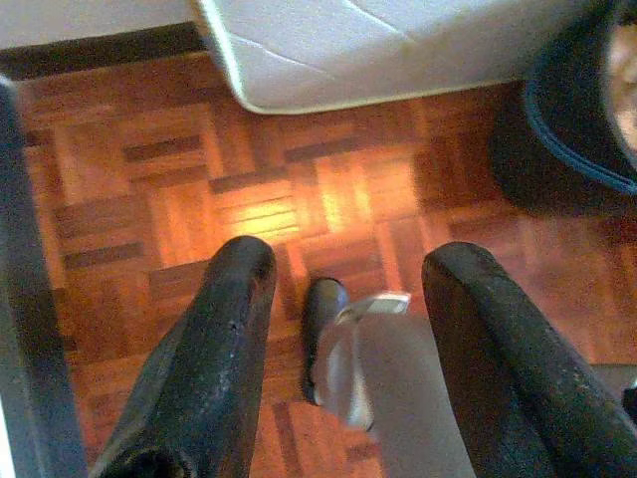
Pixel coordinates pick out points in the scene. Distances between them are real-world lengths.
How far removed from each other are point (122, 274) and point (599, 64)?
662mm

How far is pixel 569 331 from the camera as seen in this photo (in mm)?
664

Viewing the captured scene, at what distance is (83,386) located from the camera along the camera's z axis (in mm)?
611

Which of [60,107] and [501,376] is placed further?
[60,107]

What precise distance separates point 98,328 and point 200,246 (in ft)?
0.649

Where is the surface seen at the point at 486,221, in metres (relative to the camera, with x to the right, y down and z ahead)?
(0.268, -0.026, 0.659)

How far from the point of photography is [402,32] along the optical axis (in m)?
0.428

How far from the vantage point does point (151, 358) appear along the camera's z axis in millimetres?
63

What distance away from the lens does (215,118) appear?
63.4cm

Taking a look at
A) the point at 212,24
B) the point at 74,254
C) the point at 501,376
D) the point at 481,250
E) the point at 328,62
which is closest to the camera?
the point at 501,376

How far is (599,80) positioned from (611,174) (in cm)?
9.7

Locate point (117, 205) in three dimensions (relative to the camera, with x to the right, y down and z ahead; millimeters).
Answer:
(-316, -50, 626)

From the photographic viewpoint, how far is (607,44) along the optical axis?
0.395m

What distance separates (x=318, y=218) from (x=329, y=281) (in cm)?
10.1

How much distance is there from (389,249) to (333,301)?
124mm

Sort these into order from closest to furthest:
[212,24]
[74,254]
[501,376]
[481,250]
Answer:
[501,376], [481,250], [212,24], [74,254]

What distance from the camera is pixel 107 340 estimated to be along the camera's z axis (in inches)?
24.23

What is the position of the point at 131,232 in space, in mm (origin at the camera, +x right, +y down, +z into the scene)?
(-293, -8, 625)

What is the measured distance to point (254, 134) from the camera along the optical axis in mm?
636

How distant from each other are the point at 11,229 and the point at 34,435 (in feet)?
0.938

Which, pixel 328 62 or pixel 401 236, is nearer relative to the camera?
pixel 328 62

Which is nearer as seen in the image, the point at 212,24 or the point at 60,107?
the point at 212,24

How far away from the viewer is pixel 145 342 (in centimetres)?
61.7
